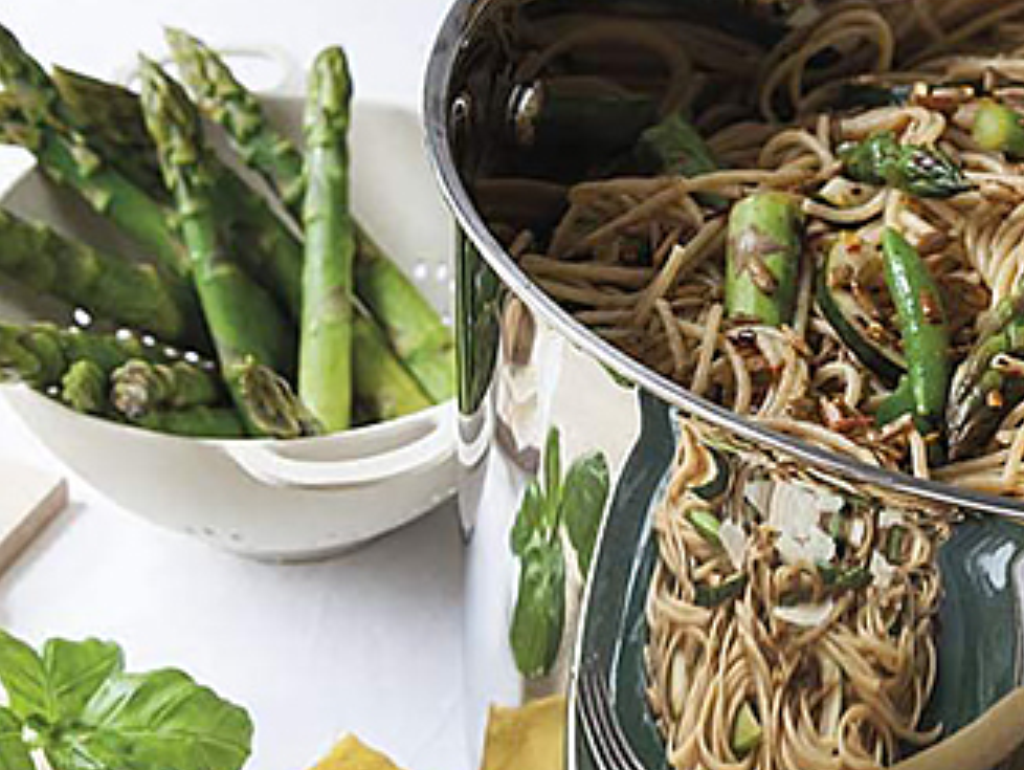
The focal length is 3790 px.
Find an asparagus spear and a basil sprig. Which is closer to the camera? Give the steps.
Asparagus spear: pixel (328, 246), depth ≈ 93.1 cm
Basil sprig: pixel (73, 737), depth ≈ 83.2 cm
Depths: 83.2 < 93.1
Closer to the camera: basil sprig
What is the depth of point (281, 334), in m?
0.95
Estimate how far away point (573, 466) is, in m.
0.74
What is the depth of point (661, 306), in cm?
84.2
